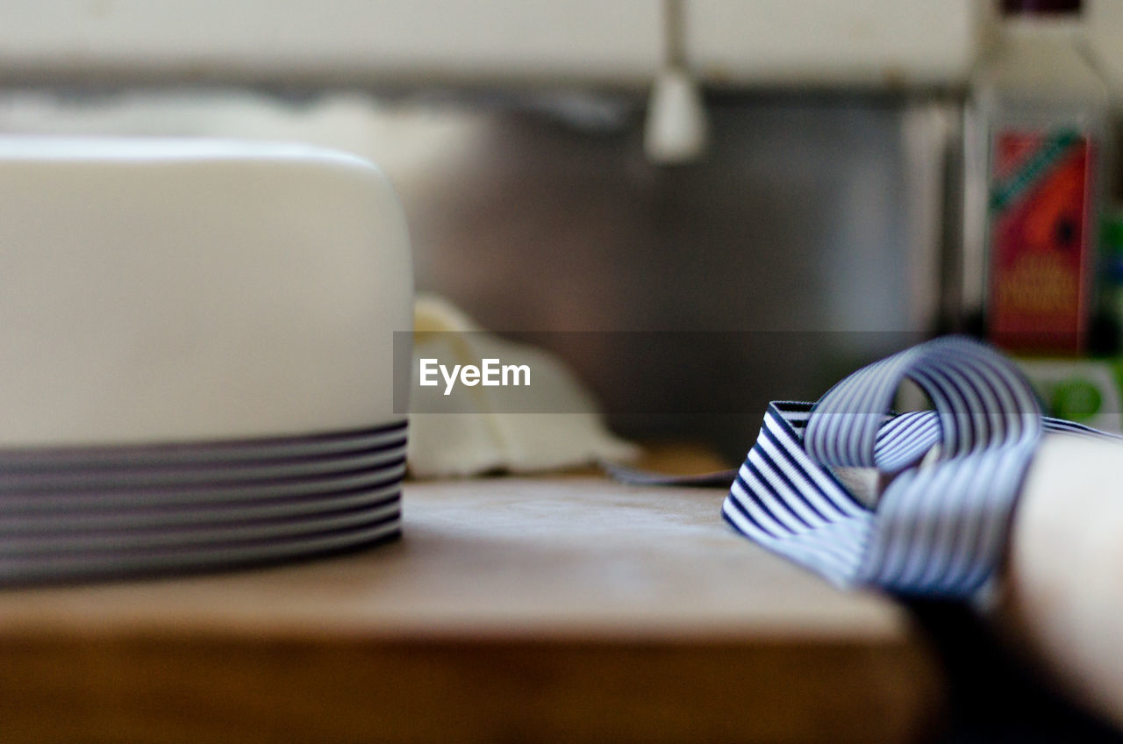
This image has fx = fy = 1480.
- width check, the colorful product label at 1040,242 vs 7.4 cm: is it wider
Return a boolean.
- false
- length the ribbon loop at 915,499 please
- approx. 8 cm
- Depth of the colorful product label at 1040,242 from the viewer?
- approx. 61 cm
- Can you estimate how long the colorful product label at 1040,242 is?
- approx. 9 cm
